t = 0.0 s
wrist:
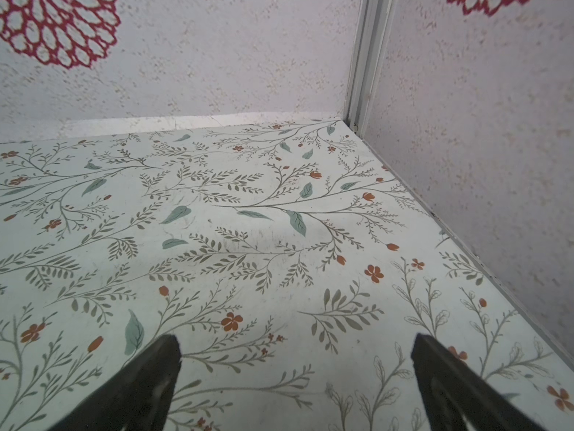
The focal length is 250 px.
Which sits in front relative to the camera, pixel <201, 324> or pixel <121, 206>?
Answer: pixel <201, 324>
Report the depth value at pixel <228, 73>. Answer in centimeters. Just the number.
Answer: 41.4
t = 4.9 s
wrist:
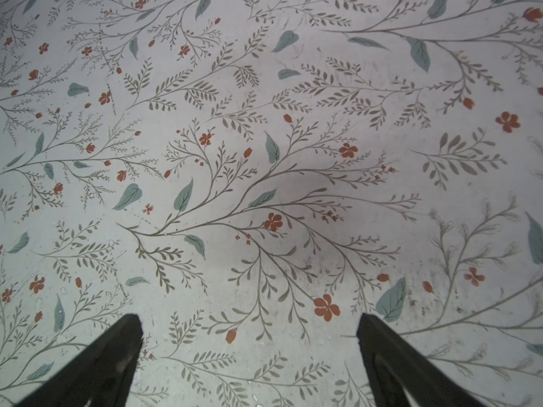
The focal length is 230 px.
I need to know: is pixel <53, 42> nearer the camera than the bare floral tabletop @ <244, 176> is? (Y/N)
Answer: N
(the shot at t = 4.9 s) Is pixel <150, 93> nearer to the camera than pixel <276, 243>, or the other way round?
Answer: pixel <276, 243>
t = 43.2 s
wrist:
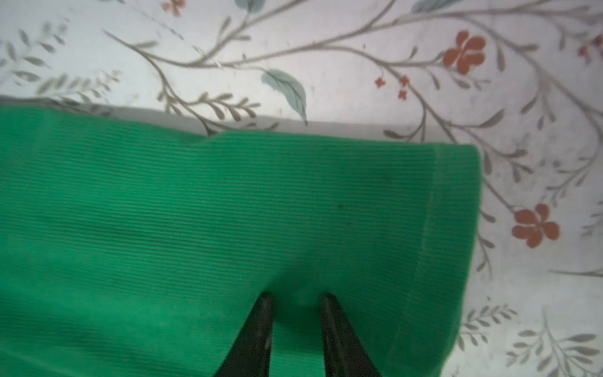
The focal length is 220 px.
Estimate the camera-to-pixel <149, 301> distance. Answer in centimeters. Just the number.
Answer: 9.7
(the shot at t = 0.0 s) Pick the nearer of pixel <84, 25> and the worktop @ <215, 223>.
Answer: worktop @ <215, 223>
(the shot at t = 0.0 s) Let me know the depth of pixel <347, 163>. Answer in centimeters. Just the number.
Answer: 34.6
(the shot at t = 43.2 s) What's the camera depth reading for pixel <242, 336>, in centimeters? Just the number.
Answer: 6.9
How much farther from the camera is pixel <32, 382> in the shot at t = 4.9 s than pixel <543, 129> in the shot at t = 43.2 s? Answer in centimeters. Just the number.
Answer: 10.1
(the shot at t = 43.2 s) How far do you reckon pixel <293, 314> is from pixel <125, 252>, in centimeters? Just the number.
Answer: 7.9
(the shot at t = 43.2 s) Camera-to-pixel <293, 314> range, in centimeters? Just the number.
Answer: 9.5
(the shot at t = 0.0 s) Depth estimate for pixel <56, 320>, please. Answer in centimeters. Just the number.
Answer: 19.0
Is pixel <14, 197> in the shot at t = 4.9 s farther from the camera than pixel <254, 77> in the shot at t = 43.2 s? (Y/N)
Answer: Y
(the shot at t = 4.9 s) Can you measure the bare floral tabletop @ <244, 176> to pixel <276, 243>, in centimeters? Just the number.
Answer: 6.6
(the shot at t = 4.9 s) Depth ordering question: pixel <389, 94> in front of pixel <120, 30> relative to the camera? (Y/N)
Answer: Y
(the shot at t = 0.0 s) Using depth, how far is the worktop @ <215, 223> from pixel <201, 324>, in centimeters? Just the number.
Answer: 10.1
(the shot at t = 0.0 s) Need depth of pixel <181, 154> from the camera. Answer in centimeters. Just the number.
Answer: 35.2
